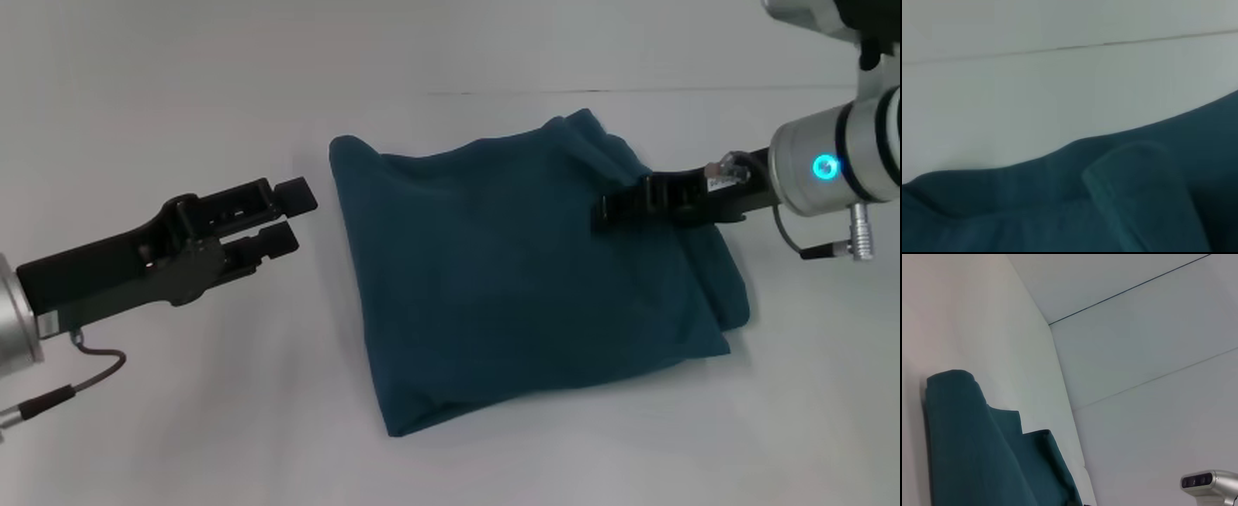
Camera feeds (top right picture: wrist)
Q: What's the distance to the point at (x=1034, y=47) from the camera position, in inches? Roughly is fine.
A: 15 inches
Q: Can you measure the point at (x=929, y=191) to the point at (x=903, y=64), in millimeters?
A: 136 millimeters
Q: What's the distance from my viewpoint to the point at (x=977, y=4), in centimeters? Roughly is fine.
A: 44 centimeters
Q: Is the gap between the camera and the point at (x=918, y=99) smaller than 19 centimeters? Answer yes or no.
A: no
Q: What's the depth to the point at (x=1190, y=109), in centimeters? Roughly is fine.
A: 30 centimeters
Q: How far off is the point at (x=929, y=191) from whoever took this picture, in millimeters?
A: 337 millimeters
